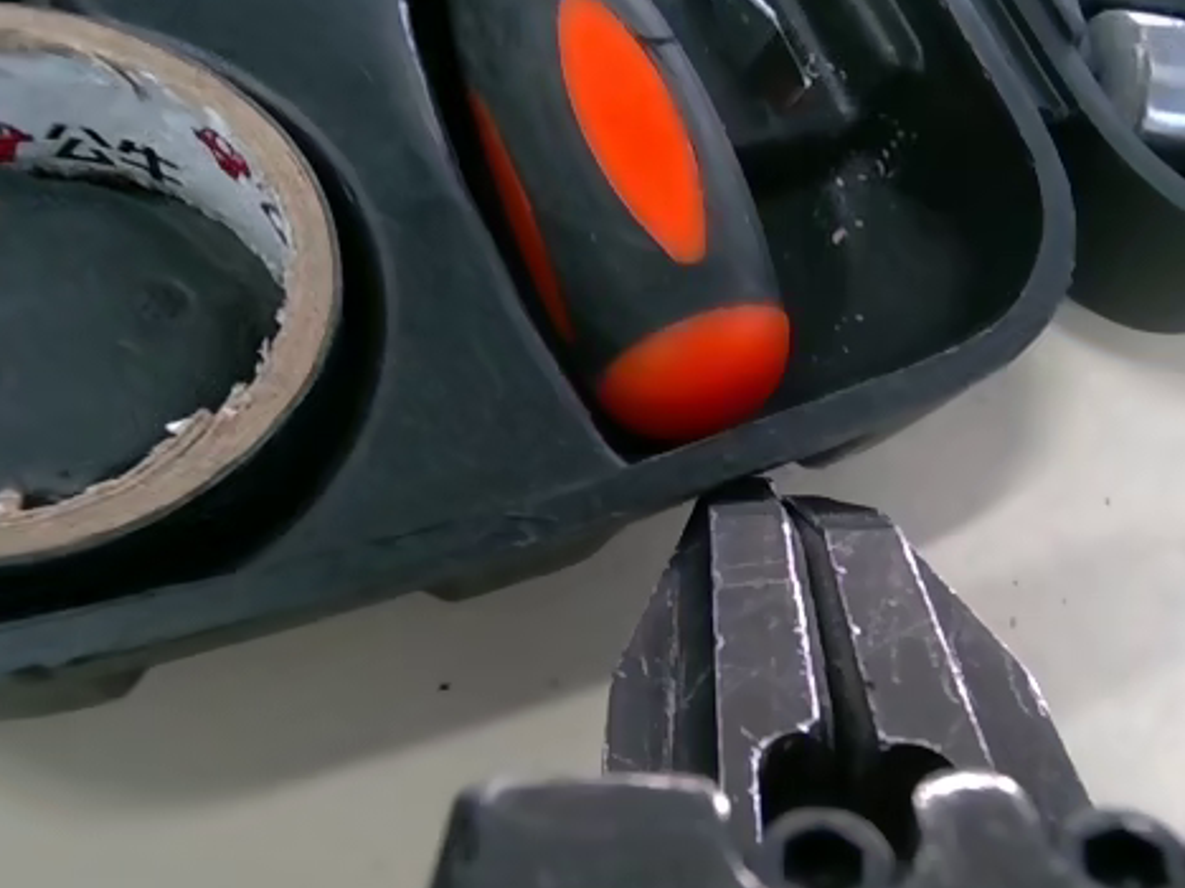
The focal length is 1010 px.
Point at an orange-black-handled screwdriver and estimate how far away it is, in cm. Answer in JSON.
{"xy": [617, 178], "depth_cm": 10.6}
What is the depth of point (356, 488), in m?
0.088
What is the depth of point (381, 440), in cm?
9.0
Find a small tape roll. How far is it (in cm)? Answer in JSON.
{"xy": [8, 82], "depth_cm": 9.9}
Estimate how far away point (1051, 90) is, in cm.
13.0
